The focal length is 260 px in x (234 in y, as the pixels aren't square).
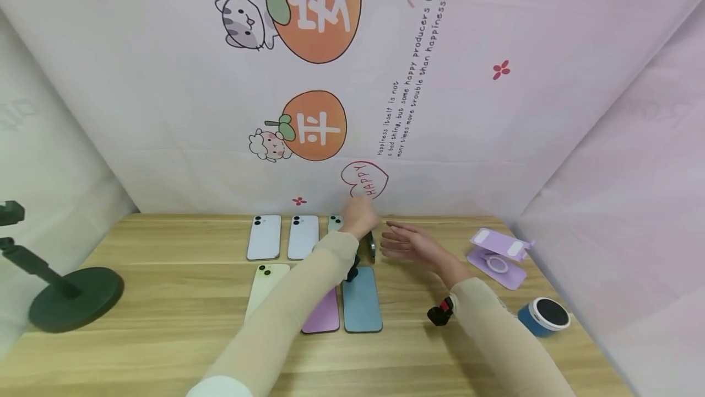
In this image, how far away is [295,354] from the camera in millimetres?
418

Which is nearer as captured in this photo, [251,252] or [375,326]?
[375,326]

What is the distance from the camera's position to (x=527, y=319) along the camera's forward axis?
50.0cm

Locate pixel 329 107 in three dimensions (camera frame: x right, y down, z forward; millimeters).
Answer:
(-29, -181, 472)

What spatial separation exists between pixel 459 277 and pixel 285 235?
0.388 m

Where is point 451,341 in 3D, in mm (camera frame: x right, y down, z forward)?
(192, 290, 477)

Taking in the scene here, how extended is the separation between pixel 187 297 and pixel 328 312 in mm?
270

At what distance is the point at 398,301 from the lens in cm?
52.0

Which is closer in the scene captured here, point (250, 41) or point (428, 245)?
point (250, 41)

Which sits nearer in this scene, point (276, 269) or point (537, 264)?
point (276, 269)

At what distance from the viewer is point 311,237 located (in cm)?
63.8

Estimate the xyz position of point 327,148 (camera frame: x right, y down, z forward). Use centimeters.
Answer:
(-3.7, -11.4, 54.0)

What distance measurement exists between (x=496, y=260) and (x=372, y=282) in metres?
0.312

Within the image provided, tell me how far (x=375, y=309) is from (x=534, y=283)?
0.376 meters

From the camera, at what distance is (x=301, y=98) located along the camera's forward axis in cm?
45.7

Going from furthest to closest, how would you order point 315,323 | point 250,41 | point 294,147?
1. point 294,147
2. point 315,323
3. point 250,41

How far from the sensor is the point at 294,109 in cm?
47.4

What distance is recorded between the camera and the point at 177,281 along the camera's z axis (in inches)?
20.46

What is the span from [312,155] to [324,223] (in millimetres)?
219

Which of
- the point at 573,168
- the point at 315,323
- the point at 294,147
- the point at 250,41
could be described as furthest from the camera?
the point at 573,168

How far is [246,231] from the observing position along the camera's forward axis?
632mm

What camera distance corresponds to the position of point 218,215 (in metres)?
0.662

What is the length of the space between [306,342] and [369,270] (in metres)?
0.200
